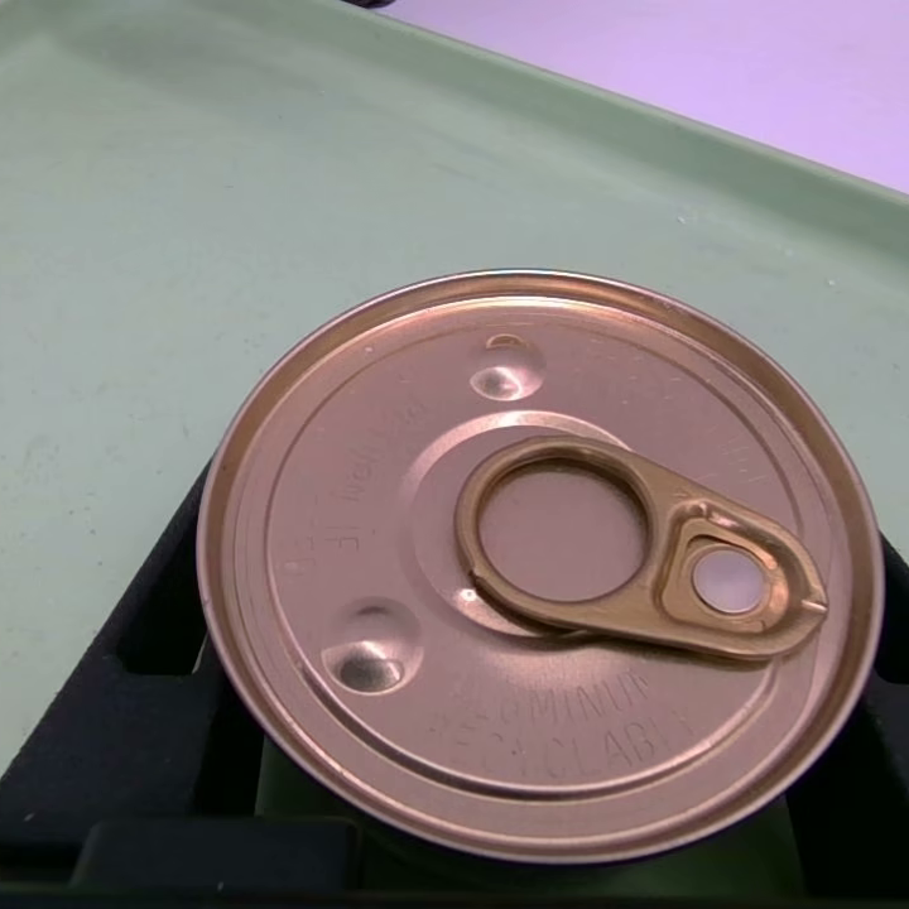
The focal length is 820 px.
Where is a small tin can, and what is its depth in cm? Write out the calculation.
Location: (540, 572)
Edges: (197, 567), (881, 567)
Size in pixels = 881 - 197 = 684 px
Actual size ≈ 6.8 cm
Distance = focal length × actual size / size in pixels = 820 × 6.8 / 684 = 8.2 cm
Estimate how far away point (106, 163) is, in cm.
18.2
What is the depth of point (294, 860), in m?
0.062
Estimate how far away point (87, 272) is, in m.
0.161
